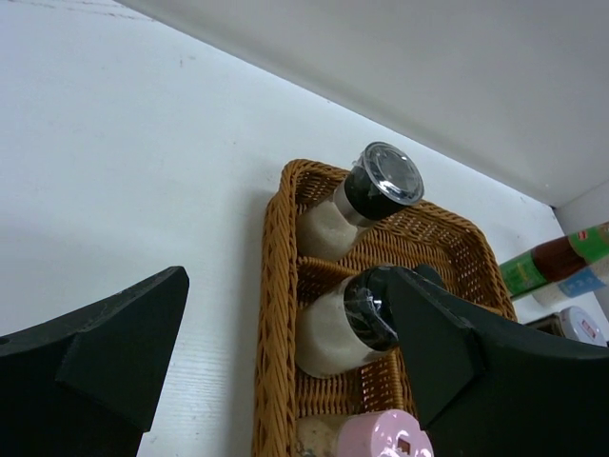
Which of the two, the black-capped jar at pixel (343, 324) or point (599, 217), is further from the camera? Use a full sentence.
Of the black-capped jar at pixel (343, 324) and point (599, 217), the one farther from the camera is point (599, 217).
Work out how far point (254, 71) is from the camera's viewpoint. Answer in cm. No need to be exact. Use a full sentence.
The range from the camera to point (254, 71) is 53 cm.
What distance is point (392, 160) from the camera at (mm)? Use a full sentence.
The z-distance from the camera to point (392, 160) is 309 mm.
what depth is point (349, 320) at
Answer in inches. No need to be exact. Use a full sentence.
The z-distance from the camera to point (349, 320) is 10 in.
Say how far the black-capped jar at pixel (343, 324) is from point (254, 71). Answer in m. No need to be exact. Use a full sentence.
The estimated distance from point (254, 71) to the black-capped jar at pixel (343, 324) is 0.41 m.
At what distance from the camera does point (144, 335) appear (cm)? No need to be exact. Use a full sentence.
The camera is separated from point (144, 335) by 11 cm.
